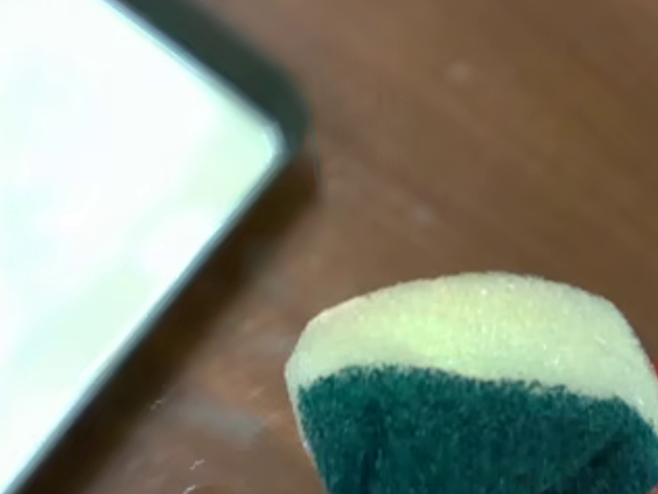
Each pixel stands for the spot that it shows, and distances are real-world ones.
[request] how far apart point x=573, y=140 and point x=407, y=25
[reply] The 3D distance between point x=573, y=140 and point x=407, y=25 comes to 11.4 centimetres.
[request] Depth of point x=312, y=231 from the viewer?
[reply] The camera is separated from point x=312, y=231 by 33.3 centimetres.
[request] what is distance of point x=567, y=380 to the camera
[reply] The range from the camera to point x=567, y=380 is 7.5 centimetres.
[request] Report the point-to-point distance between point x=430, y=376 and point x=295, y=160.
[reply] The direct distance between point x=430, y=376 and point x=295, y=160 works out to 27.2 centimetres.
